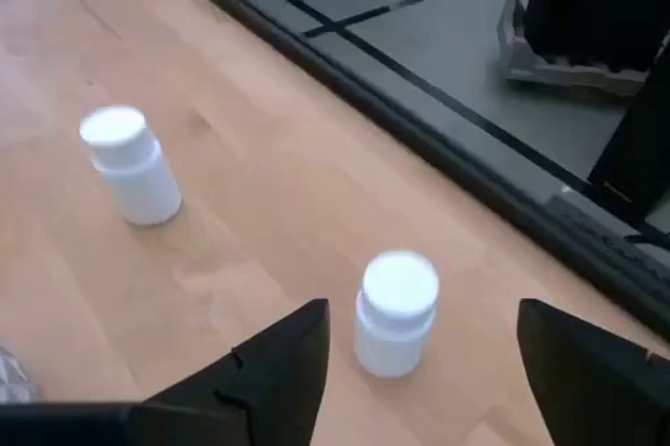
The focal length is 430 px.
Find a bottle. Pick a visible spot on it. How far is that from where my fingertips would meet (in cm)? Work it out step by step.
Where the fingertips would meet: pixel (422, 316), depth ~ 10.9 cm
Bottle: pixel (128, 160), depth ~ 25.5 cm
Forward = object depth - fingertip depth = 25.5 - 10.9 = 14.6 cm
Right of the fingertips ~ -16.0 cm
Down from the fingertips ~ -6.8 cm
Straight-line distance = sqrt(forward**2 + right**2 + down**2) = sqrt(14.6**2 + (-16.0)**2 + (-6.8)**2) = 22.7 cm
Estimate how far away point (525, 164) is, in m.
1.623
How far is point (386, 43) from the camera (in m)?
2.099
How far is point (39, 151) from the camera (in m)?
0.330
